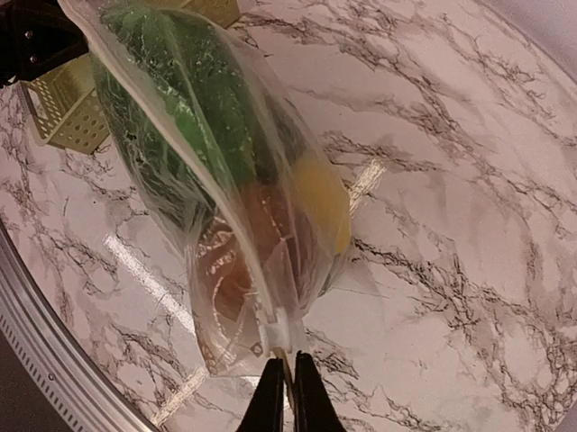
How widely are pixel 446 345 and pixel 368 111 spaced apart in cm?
25.7

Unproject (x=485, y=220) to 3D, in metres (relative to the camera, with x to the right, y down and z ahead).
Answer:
(0.213, 0.008, 0.277)

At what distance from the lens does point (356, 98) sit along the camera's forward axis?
0.310m

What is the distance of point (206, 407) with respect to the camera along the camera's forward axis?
286mm

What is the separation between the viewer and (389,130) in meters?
0.302

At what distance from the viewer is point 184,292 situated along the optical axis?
305 millimetres

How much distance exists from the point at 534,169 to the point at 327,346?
30.6 centimetres

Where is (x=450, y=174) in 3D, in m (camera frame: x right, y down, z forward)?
(0.175, -0.041, 0.288)

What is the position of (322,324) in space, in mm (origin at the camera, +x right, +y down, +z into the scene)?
(39, 106, 284)

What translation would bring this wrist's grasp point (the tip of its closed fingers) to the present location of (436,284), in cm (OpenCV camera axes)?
(15.3, 1.9, 18.2)

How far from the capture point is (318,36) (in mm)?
327

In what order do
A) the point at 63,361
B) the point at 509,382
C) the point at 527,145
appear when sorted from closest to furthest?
the point at 509,382 → the point at 527,145 → the point at 63,361

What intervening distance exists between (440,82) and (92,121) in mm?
400

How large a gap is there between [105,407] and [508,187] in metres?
0.546

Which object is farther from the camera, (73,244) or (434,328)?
(73,244)

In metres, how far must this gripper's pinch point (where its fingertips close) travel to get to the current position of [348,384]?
0.225

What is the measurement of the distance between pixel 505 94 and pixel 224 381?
0.458 meters

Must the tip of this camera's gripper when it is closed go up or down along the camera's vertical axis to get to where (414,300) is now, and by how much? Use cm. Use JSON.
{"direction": "down", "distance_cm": 3.3}

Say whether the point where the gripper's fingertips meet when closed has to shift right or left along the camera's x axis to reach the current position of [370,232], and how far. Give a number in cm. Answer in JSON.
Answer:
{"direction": "right", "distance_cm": 8.5}

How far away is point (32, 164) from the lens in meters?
0.360

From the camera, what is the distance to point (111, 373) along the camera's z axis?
303mm

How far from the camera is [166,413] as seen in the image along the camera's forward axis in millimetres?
289

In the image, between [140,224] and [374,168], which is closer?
[374,168]

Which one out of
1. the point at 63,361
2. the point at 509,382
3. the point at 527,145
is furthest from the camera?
the point at 63,361

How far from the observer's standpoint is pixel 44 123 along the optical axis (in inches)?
11.42

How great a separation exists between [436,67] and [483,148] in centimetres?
11.0
